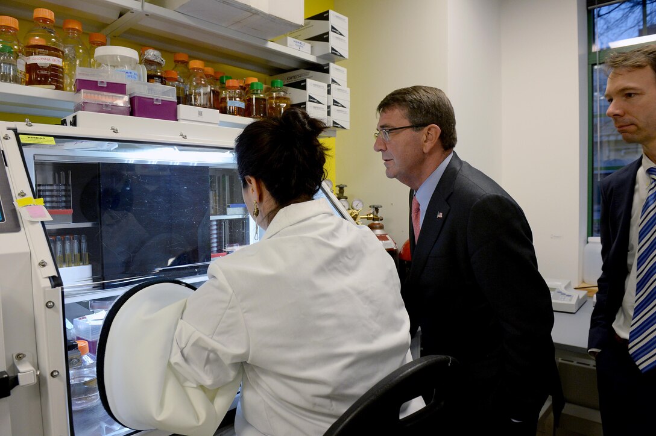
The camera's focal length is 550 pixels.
> What's the camera's distance to the cardboard storage box @ (322, 26)? Answer in metres.
It's 1.49 metres away.
